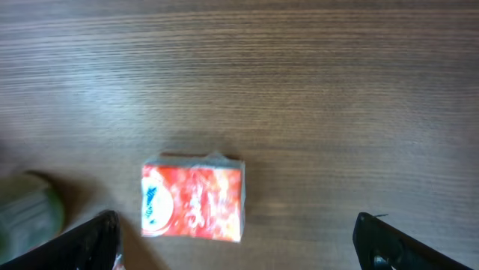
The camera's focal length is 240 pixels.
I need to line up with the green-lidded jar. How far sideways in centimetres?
14.6 cm to the left
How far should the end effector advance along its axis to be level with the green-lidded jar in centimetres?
6.0 cm
